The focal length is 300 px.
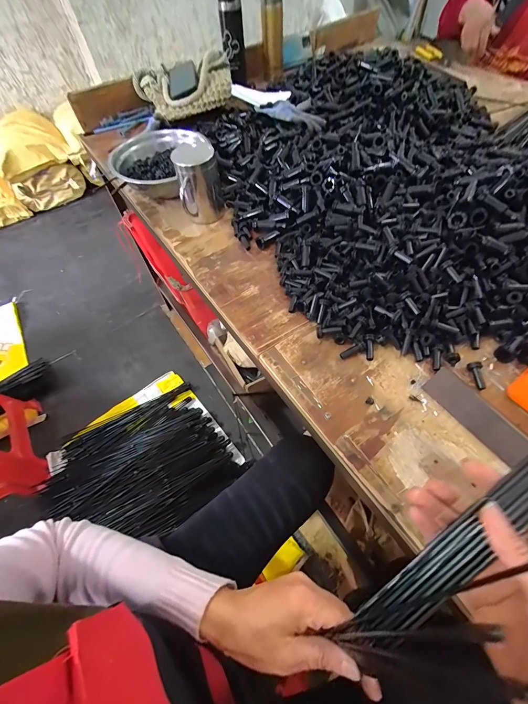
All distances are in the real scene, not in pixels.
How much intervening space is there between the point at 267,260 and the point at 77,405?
1064 millimetres

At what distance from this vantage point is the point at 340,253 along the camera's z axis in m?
0.487

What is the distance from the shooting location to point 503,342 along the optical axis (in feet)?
1.413

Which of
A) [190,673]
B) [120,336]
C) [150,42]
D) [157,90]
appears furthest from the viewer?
[150,42]

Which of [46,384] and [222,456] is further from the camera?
[46,384]

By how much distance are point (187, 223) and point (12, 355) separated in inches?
48.63

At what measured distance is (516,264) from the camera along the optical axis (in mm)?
448

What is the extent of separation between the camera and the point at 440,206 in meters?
0.475

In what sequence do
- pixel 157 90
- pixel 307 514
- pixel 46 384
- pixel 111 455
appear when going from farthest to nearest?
pixel 46 384, pixel 111 455, pixel 157 90, pixel 307 514

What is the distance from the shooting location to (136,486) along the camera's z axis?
937 millimetres

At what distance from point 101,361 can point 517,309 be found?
1402 mm

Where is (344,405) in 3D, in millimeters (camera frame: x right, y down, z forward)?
(109, 73, 408)

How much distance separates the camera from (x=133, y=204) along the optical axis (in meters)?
0.692

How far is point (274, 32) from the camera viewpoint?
0.867 meters

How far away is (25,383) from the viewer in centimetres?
119.3

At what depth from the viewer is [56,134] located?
77.81 inches

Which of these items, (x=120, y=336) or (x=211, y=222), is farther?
(x=120, y=336)

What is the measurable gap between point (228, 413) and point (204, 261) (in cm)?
73.3

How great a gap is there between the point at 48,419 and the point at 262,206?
116.0 cm

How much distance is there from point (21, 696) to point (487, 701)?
1.264ft

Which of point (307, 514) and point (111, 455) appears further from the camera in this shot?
point (111, 455)

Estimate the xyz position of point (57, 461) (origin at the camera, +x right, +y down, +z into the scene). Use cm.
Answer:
(-74.3, 39.5, 107.7)

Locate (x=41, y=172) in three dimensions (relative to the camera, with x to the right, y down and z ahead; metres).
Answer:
(-1.244, -1.001, 1.673)
